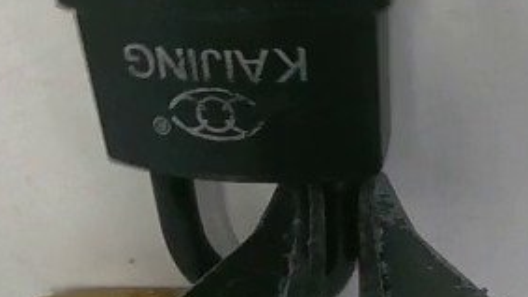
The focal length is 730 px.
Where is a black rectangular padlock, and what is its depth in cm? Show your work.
Pixel: (230, 2)
Opposite edges: (81, 31), (383, 31)
Span in the image = 383 - 81 = 302 px
Physical span: about 5.0 cm
Distance = focal length * physical span / span in the image = 730 * 5.0 / 302 = 12.1 cm
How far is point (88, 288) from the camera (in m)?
0.180
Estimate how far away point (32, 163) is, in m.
0.169
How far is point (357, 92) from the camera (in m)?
0.119
